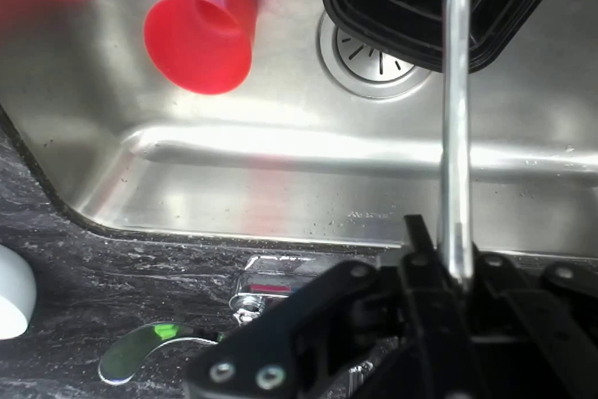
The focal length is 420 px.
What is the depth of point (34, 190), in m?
0.335
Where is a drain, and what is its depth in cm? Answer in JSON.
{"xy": [370, 64], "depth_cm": 41.0}
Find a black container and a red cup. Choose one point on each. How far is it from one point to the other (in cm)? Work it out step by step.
Black container: pixel (411, 40), depth ≈ 33.9 cm
Red cup: pixel (203, 47), depth ≈ 31.9 cm
Offset across the image ≈ 15.9 cm
Depth offset = 33.9 − 31.9 = 2.0 cm
Straight-line distance = √(offset across the image² + depth offset²) = √(15.9² + 2.0²) = 16.0 cm
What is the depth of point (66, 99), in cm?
35.7
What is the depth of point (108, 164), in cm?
41.6
